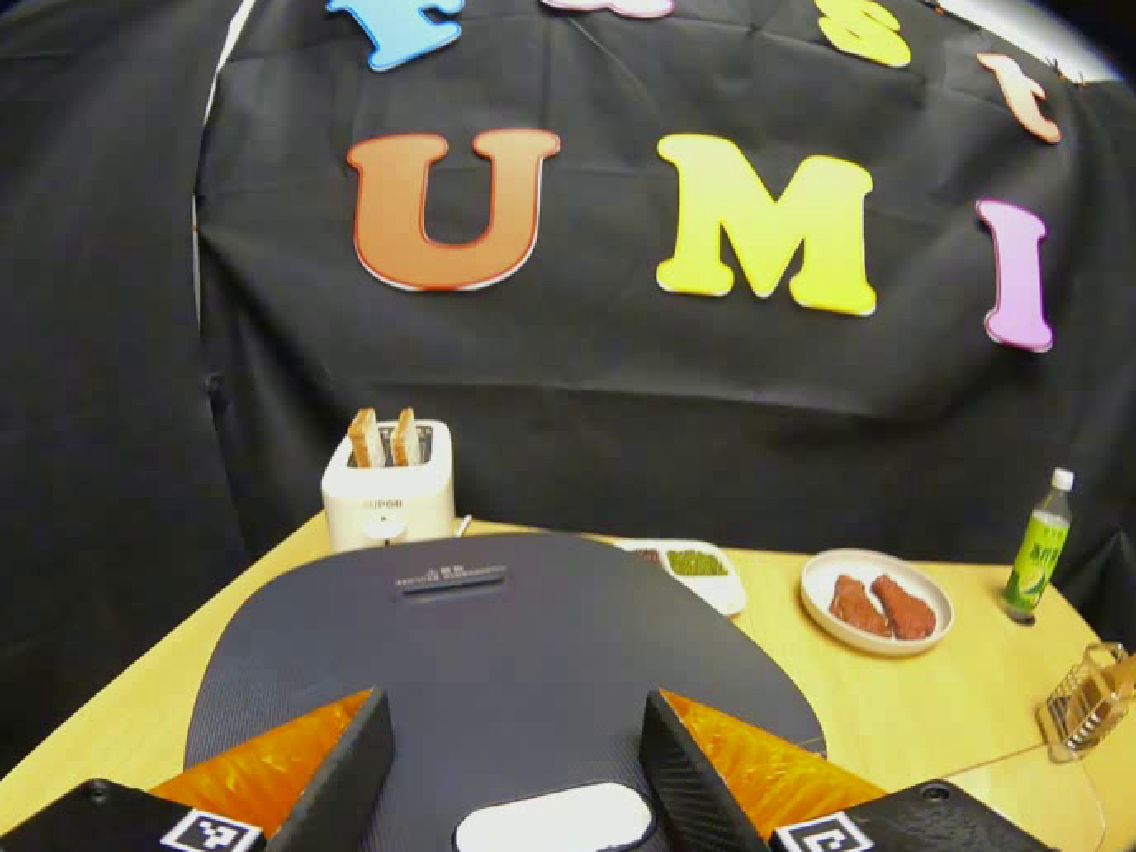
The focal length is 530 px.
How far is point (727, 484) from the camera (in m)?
0.80
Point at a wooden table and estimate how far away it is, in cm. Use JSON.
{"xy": [937, 717], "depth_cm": 34.0}
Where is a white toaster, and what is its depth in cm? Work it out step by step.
Pixel: (388, 491)
Endpoints: (323, 494), (451, 477)
Size in the image = sqrt((451 - 323)**2 + (494 - 477)**2) = 129 px
True size ~ 11.7 cm
Depth = focal length * true size / size in the image = 530 * 11.7 / 129 = 48.1 cm
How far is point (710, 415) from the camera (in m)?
0.76
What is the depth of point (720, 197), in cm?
64.3
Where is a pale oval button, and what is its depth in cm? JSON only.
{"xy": [553, 828], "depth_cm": 10.7}
